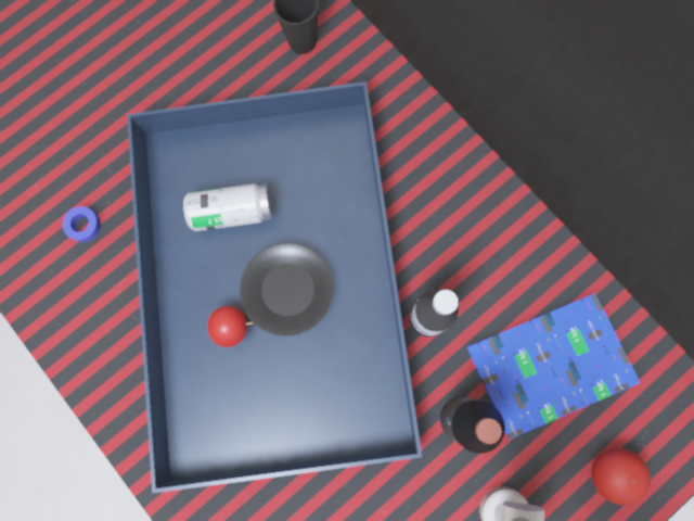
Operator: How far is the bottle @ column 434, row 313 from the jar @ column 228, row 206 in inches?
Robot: 15.1 inches
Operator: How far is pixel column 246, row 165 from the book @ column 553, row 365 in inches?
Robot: 24.1 inches
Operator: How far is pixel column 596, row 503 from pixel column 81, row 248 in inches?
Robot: 36.9 inches
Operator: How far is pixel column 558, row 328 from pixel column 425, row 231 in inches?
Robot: 10.5 inches
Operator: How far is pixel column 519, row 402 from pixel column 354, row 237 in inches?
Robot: 14.9 inches
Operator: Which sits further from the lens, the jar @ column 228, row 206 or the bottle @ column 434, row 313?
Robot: The jar
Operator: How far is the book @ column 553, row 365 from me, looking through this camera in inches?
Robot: 38.3 inches
